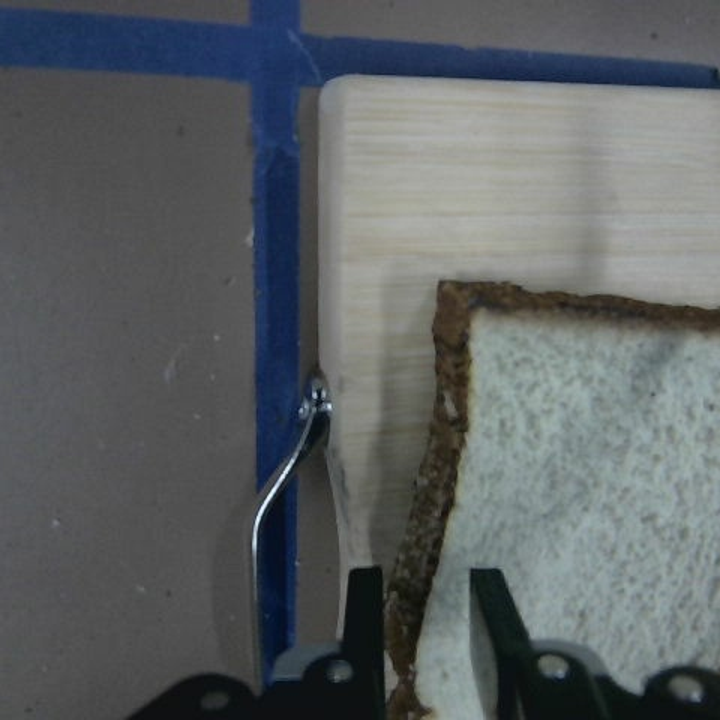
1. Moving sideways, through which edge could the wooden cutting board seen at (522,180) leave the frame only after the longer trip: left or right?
Left.
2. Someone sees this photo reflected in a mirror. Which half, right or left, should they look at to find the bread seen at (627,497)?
Left.
